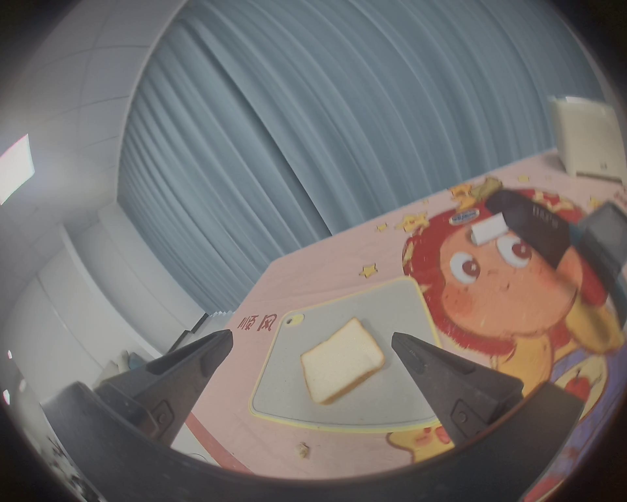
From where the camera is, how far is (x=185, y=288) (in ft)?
8.43

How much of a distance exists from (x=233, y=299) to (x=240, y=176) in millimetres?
1641

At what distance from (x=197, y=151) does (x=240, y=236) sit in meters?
0.79

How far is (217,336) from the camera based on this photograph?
0.08m

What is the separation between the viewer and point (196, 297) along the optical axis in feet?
8.60

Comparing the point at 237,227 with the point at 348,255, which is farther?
the point at 237,227

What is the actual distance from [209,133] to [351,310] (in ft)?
4.55

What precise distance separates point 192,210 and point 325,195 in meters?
1.32

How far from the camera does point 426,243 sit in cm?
27.3

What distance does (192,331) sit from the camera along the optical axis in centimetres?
260.4

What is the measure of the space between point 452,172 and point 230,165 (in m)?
1.37

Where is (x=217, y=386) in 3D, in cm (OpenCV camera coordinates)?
(-18.6, 26.4, 24.7)

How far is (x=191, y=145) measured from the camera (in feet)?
3.34

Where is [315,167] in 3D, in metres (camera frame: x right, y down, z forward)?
(0.012, -0.478, 0.914)

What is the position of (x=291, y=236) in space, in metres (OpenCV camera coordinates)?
(-0.158, -0.105, 1.204)

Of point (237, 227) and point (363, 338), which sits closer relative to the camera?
point (363, 338)

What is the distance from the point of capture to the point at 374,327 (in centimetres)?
20.4

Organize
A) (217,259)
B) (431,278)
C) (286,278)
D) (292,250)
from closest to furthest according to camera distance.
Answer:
(431,278), (286,278), (292,250), (217,259)

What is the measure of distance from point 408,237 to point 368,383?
0.28m

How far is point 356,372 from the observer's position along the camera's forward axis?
15.4cm

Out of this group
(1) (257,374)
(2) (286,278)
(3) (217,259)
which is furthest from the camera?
(3) (217,259)

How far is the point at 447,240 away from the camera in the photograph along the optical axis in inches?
9.66
